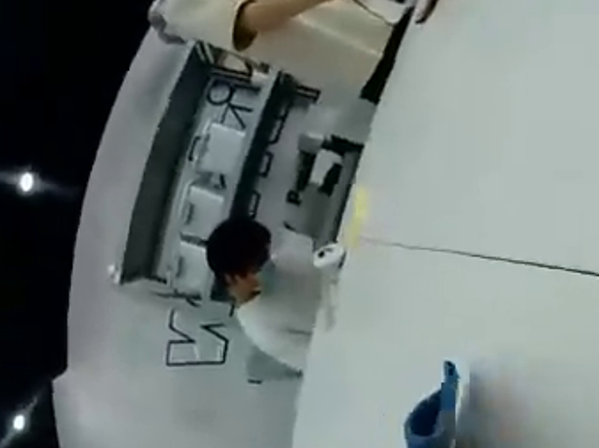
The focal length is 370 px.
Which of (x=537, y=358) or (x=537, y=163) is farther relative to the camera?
(x=537, y=163)

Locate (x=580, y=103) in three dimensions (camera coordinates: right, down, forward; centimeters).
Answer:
(10.3, -5.3, 11.1)

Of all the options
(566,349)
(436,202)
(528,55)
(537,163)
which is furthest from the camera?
(436,202)

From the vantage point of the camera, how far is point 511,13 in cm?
20.0

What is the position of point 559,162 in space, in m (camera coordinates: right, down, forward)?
(0.095, -0.028, 0.117)

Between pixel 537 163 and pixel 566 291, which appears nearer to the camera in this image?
pixel 566 291

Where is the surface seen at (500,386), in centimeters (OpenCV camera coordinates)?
(6.9, 5.7, 10.9)

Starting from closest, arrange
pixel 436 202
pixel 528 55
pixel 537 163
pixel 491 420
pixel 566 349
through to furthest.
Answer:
pixel 566 349 → pixel 491 420 → pixel 537 163 → pixel 528 55 → pixel 436 202

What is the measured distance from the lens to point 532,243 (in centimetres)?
11.9

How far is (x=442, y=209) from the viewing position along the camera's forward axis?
0.210 meters

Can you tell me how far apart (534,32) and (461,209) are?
0.115 metres

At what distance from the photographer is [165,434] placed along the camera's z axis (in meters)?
1.743

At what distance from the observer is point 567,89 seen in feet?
0.399

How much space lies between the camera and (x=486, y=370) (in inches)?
4.74

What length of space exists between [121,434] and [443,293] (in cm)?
221.1

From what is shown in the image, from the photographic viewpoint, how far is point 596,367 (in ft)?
0.235

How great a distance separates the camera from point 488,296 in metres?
0.136

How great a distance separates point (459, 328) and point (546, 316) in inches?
2.16

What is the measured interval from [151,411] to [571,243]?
212.7 cm

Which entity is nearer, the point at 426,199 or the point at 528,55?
the point at 528,55

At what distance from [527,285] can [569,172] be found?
0.046 meters

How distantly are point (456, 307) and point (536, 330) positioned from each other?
0.057 m

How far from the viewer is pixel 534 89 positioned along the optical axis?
0.485 feet
